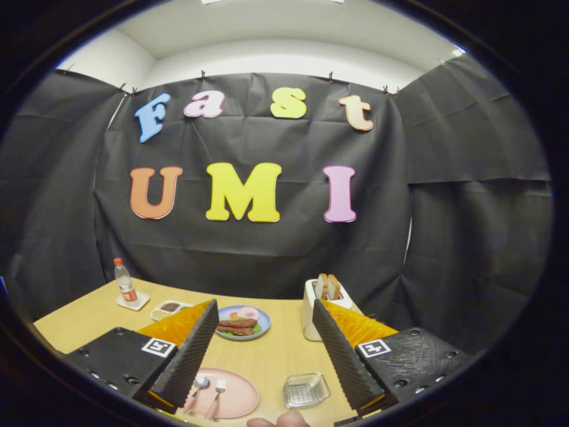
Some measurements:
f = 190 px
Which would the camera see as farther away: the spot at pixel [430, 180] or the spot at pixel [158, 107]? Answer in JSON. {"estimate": "spot at pixel [158, 107]"}
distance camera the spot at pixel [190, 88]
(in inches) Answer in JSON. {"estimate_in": 33.7}
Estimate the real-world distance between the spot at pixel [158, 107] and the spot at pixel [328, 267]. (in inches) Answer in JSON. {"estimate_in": 57.9}
